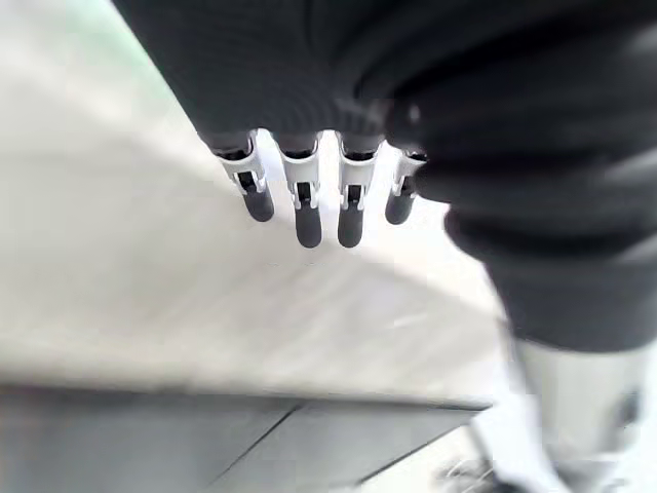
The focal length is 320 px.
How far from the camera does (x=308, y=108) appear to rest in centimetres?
7.6

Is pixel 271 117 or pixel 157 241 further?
pixel 157 241

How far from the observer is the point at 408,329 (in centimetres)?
37.0

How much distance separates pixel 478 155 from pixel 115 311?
253 millimetres

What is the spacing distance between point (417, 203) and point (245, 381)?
0.252m

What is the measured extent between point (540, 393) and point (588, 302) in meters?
0.068

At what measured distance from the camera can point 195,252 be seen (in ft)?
0.703

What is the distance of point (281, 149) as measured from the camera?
4.37 inches

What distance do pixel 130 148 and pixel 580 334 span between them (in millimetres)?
201

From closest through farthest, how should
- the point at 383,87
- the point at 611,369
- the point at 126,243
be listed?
the point at 383,87
the point at 611,369
the point at 126,243

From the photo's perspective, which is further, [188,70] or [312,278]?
[312,278]

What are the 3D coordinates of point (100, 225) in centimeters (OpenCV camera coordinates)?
(-13.4, -2.3, 18.3)

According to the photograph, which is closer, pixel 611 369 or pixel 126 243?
pixel 611 369

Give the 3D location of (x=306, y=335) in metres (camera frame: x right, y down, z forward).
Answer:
(-0.029, 0.069, 0.317)

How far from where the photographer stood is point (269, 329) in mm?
293

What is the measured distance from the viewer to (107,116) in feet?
0.491

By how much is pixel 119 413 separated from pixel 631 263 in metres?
0.393

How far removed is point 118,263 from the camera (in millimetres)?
203

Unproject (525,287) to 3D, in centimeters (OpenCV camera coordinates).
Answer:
(4.8, 0.6, 8.2)

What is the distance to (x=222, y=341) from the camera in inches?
11.24

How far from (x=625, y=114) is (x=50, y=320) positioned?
0.297 m

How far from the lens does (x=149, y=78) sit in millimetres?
147

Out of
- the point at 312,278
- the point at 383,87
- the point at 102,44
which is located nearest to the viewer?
the point at 383,87
